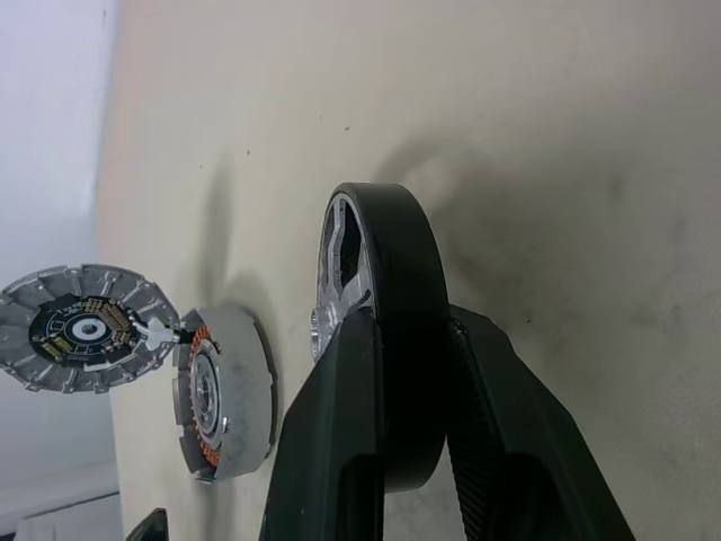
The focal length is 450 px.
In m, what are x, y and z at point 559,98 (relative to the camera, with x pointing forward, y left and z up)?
(0.099, -0.046, 0.039)

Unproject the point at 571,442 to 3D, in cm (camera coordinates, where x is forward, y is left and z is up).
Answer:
(6.2, -3.0, -2.4)

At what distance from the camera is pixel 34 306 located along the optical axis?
217 millimetres

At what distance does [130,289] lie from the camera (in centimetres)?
23.8

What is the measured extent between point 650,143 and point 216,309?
0.204 metres

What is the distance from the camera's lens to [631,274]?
3.43 inches

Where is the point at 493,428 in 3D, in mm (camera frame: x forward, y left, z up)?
(61, -19, -22)

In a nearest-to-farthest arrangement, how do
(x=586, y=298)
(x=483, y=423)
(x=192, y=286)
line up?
(x=483, y=423) → (x=586, y=298) → (x=192, y=286)

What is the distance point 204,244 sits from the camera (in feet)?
1.001

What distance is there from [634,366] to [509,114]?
6.4 cm

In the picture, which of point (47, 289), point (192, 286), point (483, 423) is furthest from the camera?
point (192, 286)

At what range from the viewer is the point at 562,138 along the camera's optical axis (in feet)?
0.322

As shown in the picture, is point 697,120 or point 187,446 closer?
point 697,120

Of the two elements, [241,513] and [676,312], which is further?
[241,513]

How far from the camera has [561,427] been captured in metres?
0.063

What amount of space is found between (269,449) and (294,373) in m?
0.051

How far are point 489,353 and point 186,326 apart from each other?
8.73 inches

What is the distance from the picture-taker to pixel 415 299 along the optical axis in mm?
78

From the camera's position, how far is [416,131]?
13.5 centimetres

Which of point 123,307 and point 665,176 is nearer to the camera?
point 665,176

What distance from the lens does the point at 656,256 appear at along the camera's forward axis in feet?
0.275

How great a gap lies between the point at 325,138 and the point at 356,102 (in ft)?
0.077

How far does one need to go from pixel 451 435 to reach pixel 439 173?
7.6cm
